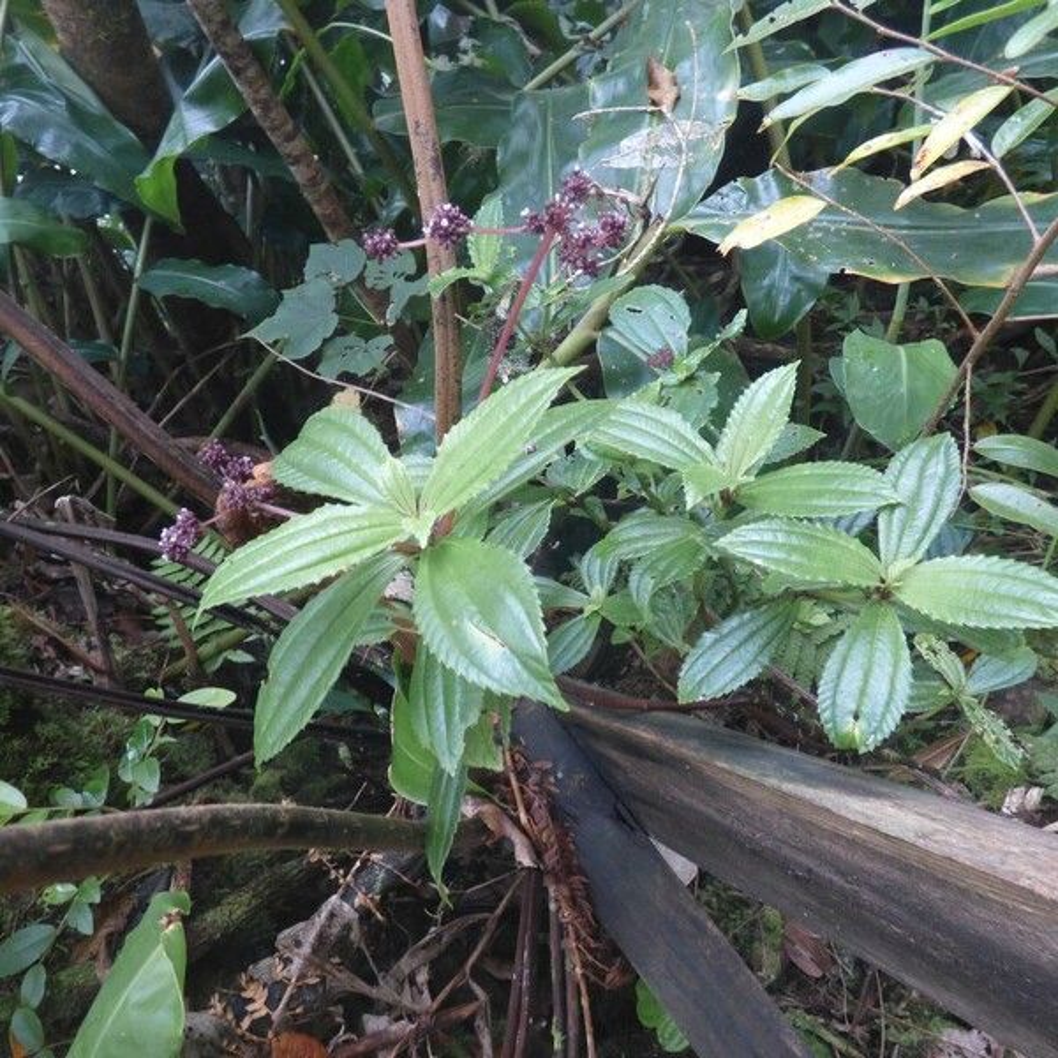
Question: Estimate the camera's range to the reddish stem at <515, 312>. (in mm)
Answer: about 802 millimetres

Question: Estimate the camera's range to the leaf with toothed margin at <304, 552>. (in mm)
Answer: about 655 millimetres

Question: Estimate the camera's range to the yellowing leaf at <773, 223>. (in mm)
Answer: about 864 millimetres

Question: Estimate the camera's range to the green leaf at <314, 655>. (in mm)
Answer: about 698 millimetres

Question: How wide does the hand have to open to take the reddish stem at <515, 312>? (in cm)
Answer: about 0.7 centimetres

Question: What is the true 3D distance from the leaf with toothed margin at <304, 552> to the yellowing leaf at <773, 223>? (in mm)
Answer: about 417 millimetres

